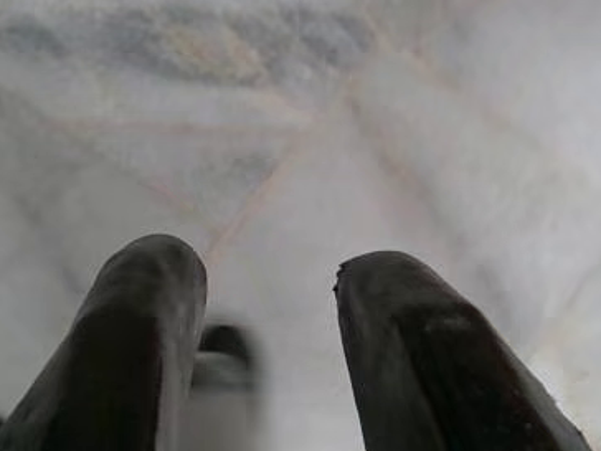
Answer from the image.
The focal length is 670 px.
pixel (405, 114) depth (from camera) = 66.2 cm.
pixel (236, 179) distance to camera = 65.1 cm.
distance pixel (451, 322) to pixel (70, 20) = 65.8 cm.
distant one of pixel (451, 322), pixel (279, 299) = Pixel (279, 299).
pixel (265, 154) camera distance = 65.3 cm.
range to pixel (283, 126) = 65.4 cm.
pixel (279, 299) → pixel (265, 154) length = 14.3 cm.
